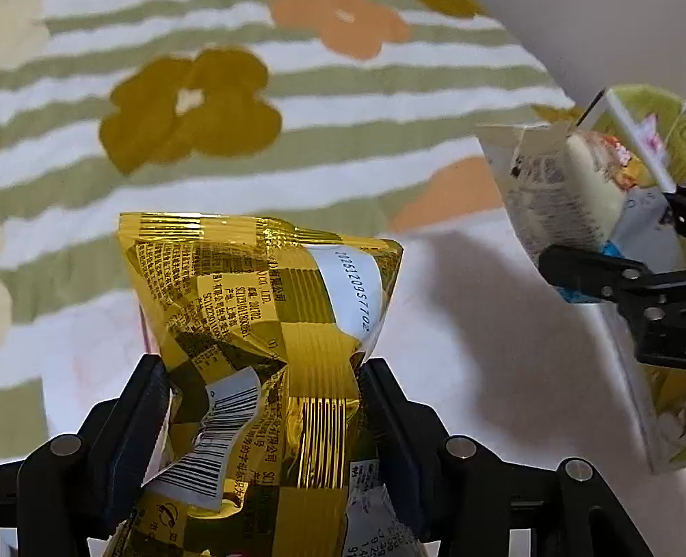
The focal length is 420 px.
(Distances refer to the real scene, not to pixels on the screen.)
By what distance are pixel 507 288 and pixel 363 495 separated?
0.822 ft

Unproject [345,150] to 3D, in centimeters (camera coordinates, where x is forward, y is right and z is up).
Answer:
(57.2, 0.7, 17.8)

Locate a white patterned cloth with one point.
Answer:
(457, 333)

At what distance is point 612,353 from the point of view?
311 mm

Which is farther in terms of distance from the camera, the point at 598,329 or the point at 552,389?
the point at 598,329

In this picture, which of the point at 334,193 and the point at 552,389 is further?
the point at 334,193

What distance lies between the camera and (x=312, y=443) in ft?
0.278

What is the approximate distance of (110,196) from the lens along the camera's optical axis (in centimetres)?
42.0

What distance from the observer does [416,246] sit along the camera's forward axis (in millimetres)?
298

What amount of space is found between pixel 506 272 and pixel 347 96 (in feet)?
1.457

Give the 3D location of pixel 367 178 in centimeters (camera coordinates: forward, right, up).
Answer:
(55.5, 3.5, 13.4)

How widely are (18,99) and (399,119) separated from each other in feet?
1.971

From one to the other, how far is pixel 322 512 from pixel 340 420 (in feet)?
0.070

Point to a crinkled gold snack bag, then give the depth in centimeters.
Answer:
(256,387), 8.7 centimeters

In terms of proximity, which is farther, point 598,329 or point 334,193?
point 334,193

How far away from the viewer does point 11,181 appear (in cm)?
39.5

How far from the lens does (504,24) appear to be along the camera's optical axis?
1094 mm

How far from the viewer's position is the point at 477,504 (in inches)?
2.48

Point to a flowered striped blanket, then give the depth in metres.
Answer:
[59,79], 0.486 metres

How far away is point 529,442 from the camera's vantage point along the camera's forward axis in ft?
0.837
